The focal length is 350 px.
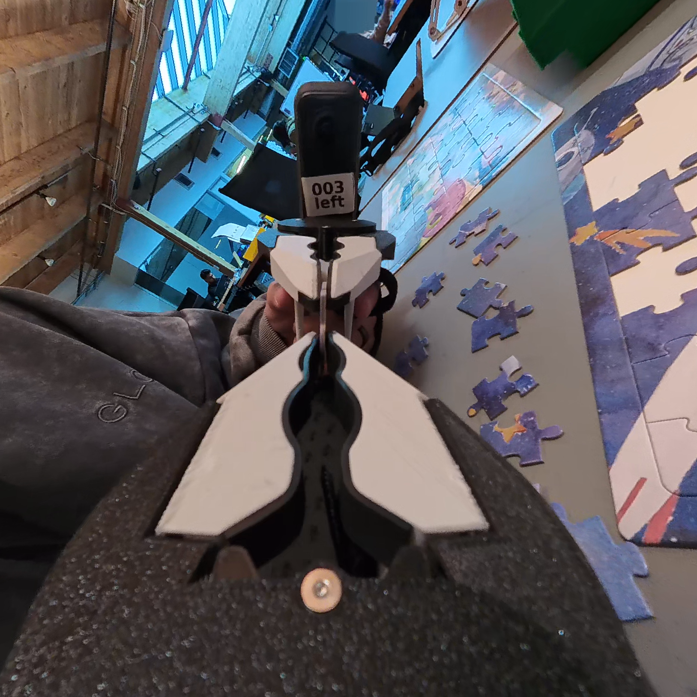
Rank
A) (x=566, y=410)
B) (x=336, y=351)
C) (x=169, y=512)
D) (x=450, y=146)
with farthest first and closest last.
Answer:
(x=450, y=146) → (x=566, y=410) → (x=336, y=351) → (x=169, y=512)

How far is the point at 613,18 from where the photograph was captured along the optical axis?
0.285 meters

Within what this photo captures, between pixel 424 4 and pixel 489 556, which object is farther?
pixel 424 4

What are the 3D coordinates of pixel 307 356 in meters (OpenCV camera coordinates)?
(-0.015, 0.004, 0.116)

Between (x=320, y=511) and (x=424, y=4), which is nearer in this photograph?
(x=320, y=511)

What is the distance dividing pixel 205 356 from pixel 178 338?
35mm

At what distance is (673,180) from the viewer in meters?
0.186

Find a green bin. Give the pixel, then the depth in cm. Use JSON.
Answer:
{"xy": [582, 3], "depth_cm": 27.9}

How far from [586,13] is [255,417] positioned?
15.00 inches

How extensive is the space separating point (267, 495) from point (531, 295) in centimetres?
20.9

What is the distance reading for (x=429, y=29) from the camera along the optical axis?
0.942 m

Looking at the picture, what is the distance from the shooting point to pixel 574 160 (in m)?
0.257

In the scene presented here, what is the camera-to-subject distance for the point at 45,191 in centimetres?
435.8

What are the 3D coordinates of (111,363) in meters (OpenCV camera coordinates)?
(-0.216, 0.015, 0.297)

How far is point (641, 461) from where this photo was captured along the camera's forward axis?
13.1 cm

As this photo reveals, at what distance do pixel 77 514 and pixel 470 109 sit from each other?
2.001ft

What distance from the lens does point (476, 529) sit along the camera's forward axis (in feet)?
0.208

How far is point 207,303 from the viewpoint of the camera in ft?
14.866
